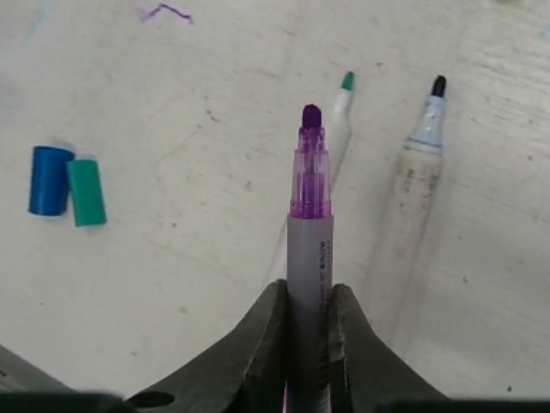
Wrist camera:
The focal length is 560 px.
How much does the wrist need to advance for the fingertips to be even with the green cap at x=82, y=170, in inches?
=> 4.0 in
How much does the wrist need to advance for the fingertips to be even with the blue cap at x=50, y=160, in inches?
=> 4.1 in
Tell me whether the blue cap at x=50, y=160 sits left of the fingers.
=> yep
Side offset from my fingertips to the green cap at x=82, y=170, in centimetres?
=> left: 10.9 cm
